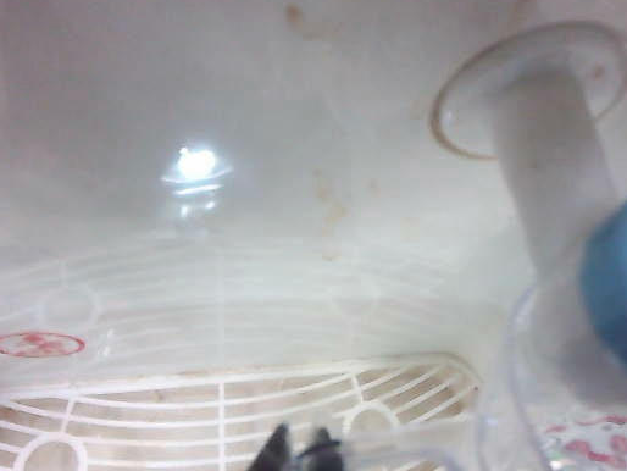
**Question:** Depth-wise, which is further back, the spot at pixel [480, 282] or the spot at pixel [76, 144]?
**Answer:** spot at pixel [480, 282]

**Question:** Estimate the real-world distance between the spot at pixel [179, 448] and the spot at pixel [386, 428]. Measure in mm. Digits only.
**Answer:** 83

**Question:** Can you tell how far the spot at pixel [386, 428] is from the camera (mm)? Digits only.
**Answer:** 233

**Question:** Say which is more distant from the camera: the spot at pixel [128, 54] or the spot at pixel [179, 448].
**Answer:** spot at pixel [179, 448]

